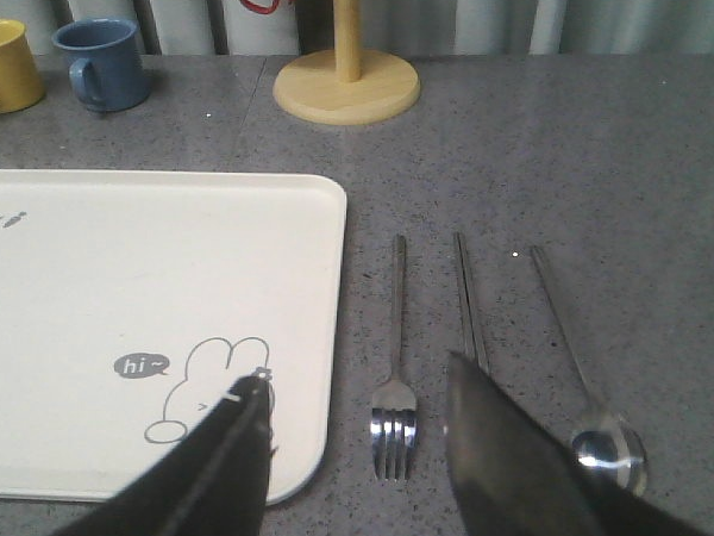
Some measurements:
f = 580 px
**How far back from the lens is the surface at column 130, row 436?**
30.9cm

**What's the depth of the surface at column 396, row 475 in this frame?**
29.4cm

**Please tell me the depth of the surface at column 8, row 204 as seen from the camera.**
45.7cm

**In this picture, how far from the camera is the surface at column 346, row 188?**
47.2cm

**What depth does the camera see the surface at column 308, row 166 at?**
49.6cm

